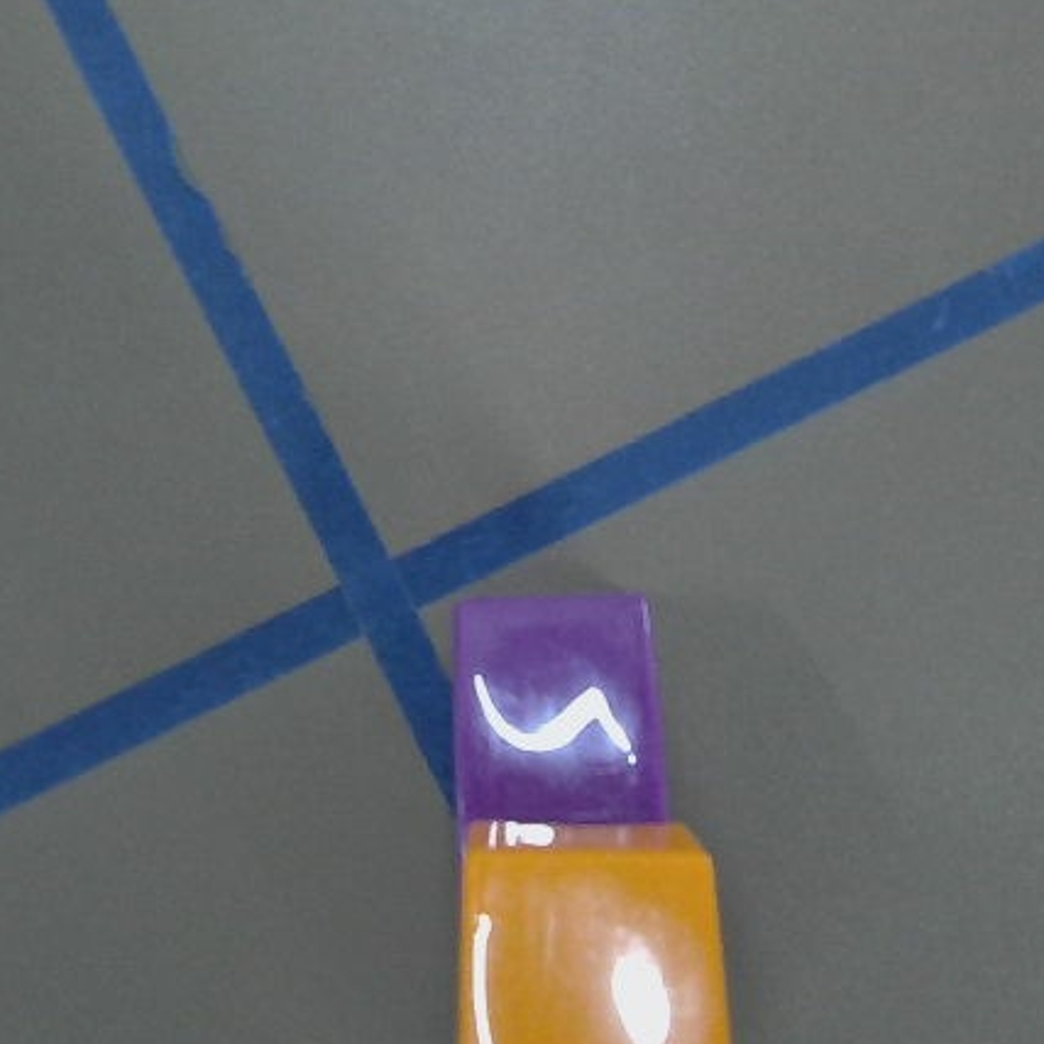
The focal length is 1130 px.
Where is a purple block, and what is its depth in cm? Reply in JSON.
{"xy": [556, 673], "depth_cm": 17.3}
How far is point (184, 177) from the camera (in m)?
0.20
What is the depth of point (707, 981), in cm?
13.9
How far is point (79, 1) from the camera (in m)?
0.20
